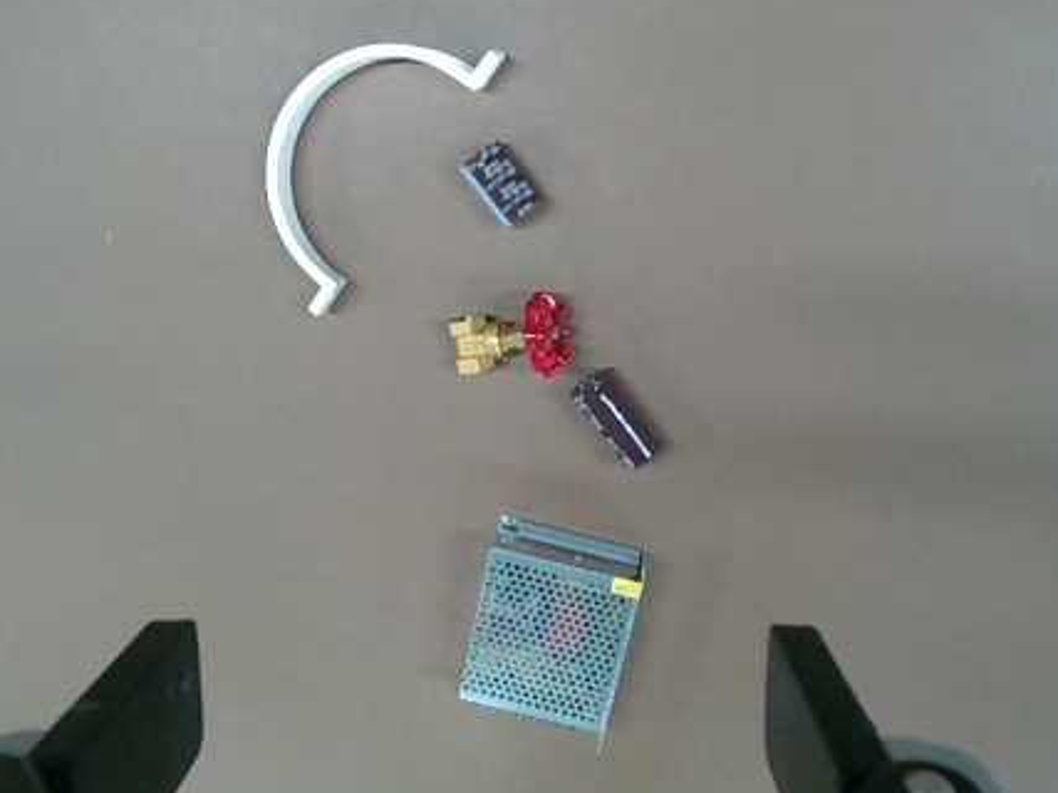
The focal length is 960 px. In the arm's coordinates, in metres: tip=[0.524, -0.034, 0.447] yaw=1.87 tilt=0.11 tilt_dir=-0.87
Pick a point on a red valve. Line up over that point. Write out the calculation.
Red valve: pixel (548, 330)
Spot straight below the gripper: (597, 320)
Offset right in the picture ≈ -0.027 m
Offset up in the picture ≈ -0.001 m
Picture right, in the arm's axes = (cos(yaw), sin(yaw)) = (cos(1.87), sin(1.87)) = (-0.295, 0.956)
Picture up, in the arm's axes = (-sin(yaw), cos(yaw)) = (-0.956, -0.295)
Move = offset right × picture right + offset up × picture up = -0.027 × (-0.295, 0.956) + (-0.001) × (-0.956, -0.295) = (0.009, -0.026) m
Target = tip + move = (0.524, -0.034) + (0.009, -0.026) = (0.533, -0.060) m
Length of the move = √(0.009² + (-0.026)²) = 0.028 m
Lined up already (within 0.02 m)? 0.028 ≥ 0.02, so no
